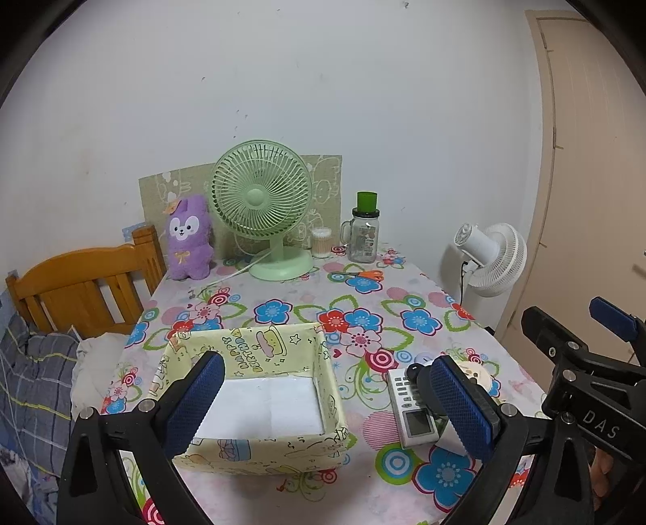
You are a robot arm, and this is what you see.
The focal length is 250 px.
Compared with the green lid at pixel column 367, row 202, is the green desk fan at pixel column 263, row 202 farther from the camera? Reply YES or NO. NO
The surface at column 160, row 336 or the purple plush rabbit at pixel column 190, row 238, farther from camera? the purple plush rabbit at pixel column 190, row 238
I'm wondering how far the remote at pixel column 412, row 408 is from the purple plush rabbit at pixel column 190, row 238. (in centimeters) 59.6cm
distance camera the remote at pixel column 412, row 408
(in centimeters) 27.1cm
